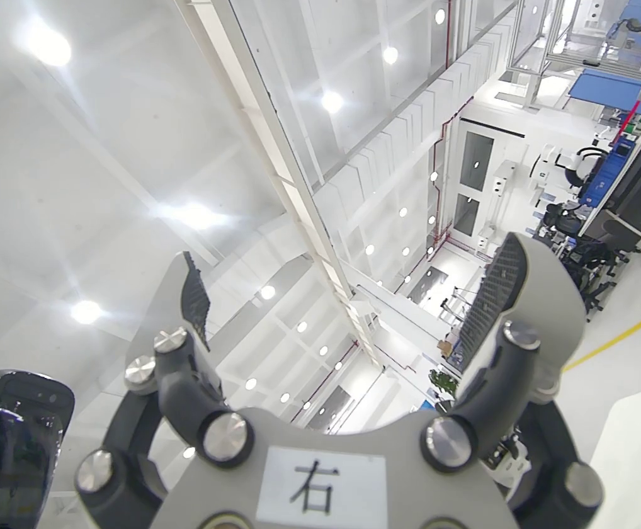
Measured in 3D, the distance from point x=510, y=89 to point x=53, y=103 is twenty-two feet.
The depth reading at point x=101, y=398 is eleven feet.
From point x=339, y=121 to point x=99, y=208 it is ten feet.
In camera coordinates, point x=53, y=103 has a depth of seven feet.
